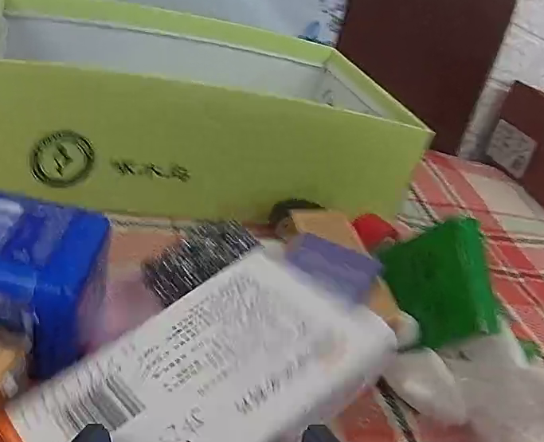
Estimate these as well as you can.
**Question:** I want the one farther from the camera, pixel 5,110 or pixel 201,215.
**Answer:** pixel 201,215

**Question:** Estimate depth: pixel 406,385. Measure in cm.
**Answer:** 27.0

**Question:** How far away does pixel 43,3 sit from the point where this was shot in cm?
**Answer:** 39.0

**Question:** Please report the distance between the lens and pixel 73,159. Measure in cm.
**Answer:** 30.5

